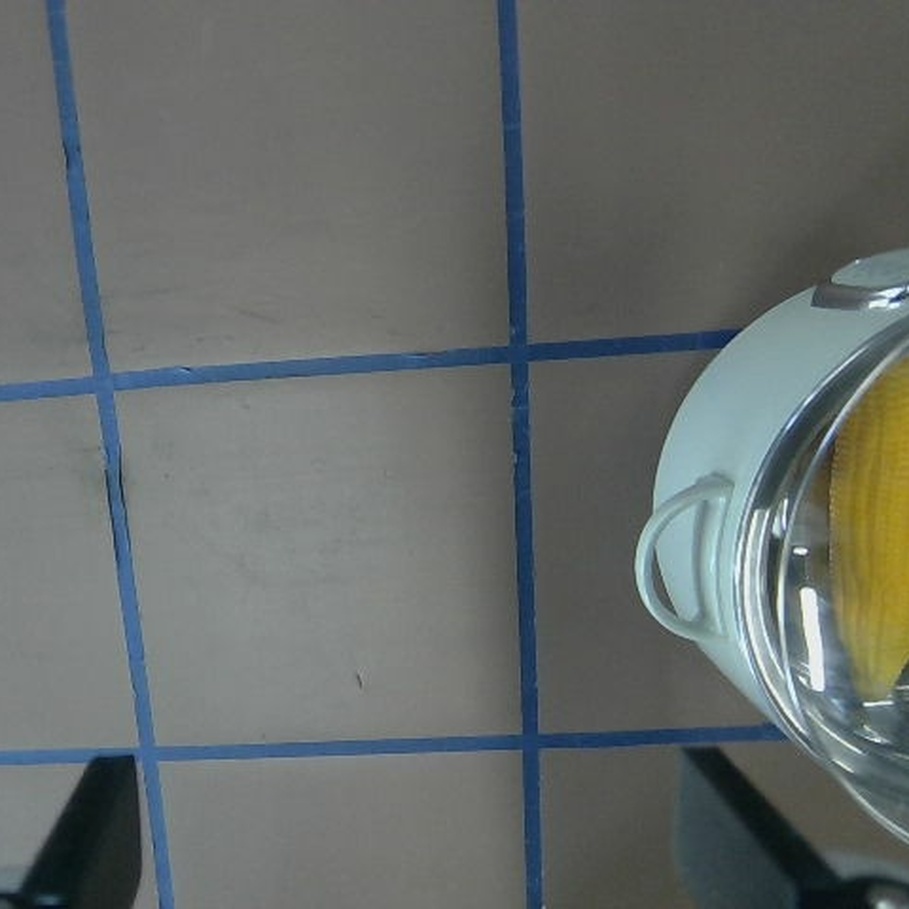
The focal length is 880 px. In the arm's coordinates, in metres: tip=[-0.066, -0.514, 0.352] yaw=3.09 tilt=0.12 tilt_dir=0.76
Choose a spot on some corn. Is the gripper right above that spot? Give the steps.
Corn: at (883, 445)
Where the gripper would land: (401, 440)
Gap right in the picture ≈ 0.222 m
Gap up in the picture ≈ 0.012 m
Picture right, in the arm's axes = (cos(yaw), sin(yaw)) = (cos(3.09), sin(3.09)) = (-0.999, 0.052)
Picture up, in the arm's axes = (-sin(yaw), cos(yaw)) = (-0.052, -0.999)
Move = gap right · picture right + gap up · picture up = 0.222 · (-0.999, 0.052) + 0.012 · (-0.052, -0.999) = (-0.222, 0.000) m
New position = tip + move = (-0.066, -0.514) + (-0.222, 0.000) = (-0.288, -0.514) m
Distance to move = √((-0.222)² + 0.000²) = 0.222 m
Lined up (within 0.02 m)? 0.222 ≥ 0.02, so no
